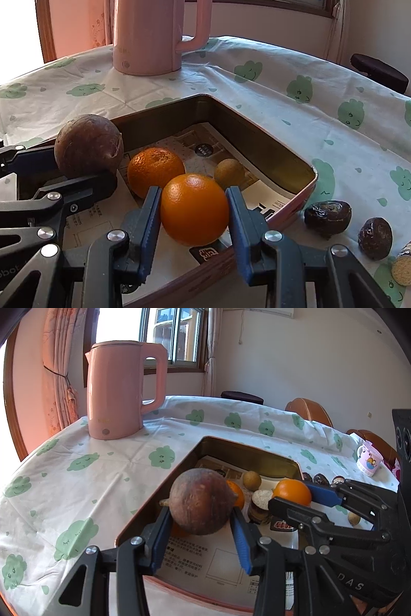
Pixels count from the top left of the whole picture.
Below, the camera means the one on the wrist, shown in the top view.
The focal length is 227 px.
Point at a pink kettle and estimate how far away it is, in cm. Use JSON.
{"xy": [158, 15], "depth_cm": 34.5}
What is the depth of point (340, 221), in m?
0.137
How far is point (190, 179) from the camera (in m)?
0.111
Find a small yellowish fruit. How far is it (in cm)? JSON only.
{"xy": [228, 173], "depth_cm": 18.2}
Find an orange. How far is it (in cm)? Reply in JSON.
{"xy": [194, 208], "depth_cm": 10.0}
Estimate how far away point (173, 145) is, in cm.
23.9
